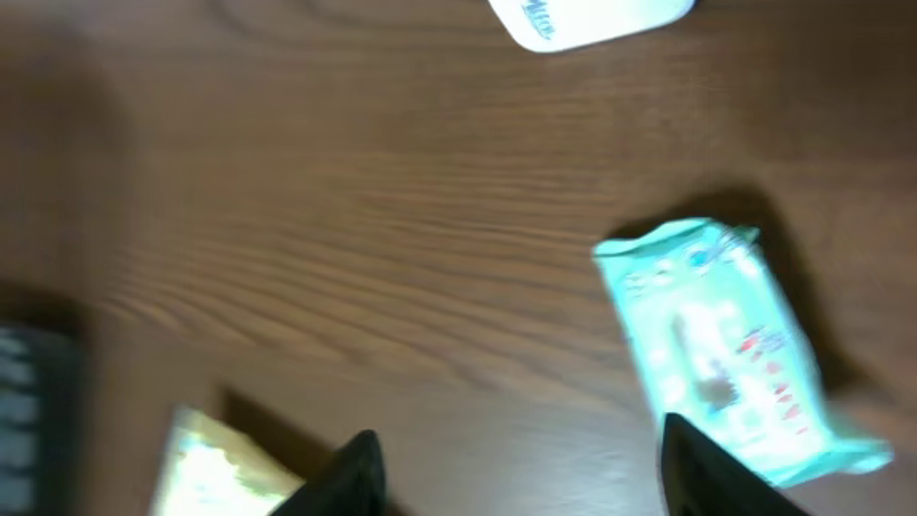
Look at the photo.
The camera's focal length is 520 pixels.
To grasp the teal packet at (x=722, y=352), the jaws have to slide right.
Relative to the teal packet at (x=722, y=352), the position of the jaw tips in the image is lower.
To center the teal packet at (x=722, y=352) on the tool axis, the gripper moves 87 mm to the right and 43 mm down.
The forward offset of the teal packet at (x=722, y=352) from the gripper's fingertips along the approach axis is 106 mm.
